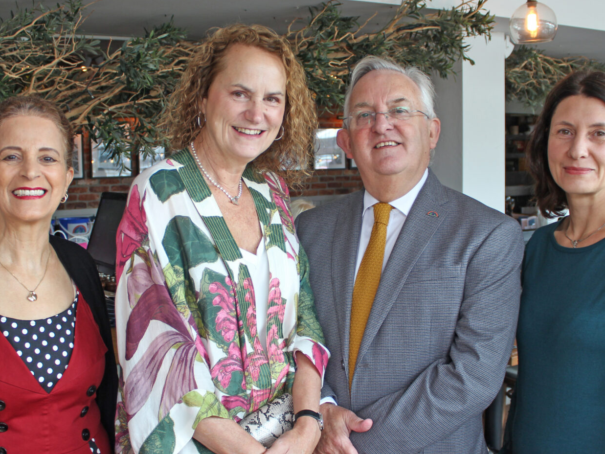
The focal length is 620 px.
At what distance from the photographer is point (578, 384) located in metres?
1.54

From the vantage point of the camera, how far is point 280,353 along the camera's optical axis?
1.57m

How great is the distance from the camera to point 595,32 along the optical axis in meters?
5.64

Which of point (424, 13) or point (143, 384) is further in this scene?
point (424, 13)

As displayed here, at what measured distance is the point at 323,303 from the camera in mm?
1742

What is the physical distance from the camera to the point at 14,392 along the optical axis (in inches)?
56.2

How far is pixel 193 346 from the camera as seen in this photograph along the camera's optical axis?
140cm

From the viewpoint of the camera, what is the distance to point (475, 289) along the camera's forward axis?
159 cm

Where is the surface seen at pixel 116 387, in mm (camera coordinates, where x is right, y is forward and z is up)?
(-516, 1705, -446)

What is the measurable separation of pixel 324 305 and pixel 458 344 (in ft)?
1.24

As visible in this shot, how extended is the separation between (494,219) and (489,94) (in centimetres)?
379

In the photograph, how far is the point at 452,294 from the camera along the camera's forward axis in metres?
1.60

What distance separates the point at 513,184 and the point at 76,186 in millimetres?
6553

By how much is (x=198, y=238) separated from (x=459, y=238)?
2.24 ft

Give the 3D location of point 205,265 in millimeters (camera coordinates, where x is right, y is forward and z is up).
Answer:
(-228, 1449, -92)

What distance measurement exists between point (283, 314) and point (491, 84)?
4.15 metres

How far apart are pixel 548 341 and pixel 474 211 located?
1.26 feet

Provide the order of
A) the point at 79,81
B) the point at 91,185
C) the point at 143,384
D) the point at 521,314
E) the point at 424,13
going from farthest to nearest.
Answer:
the point at 91,185, the point at 424,13, the point at 79,81, the point at 521,314, the point at 143,384

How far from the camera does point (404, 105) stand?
1741 mm

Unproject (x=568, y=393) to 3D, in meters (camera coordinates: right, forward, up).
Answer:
(0.66, 1.55, -0.42)

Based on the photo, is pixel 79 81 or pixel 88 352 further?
pixel 79 81

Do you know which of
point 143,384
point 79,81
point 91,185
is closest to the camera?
point 143,384
